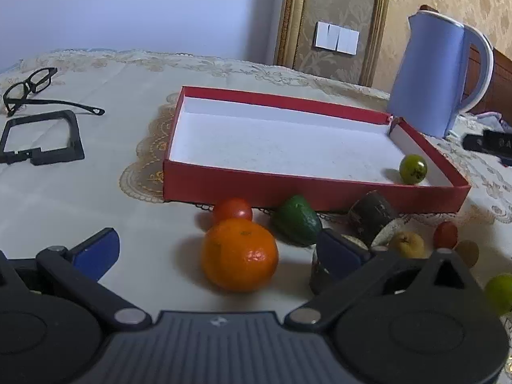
Panning a tight window horizontally from the dark cut fruit at [374, 214] toward the red tomato at [232, 210]: is that a pan to the right or left?
left
Nudge the dark cut fruit at [374, 214] a little rightward in the picture: are the red tomato at [232, 210] and the dark cut fruit at [374, 214] then closer together or further apart?
further apart
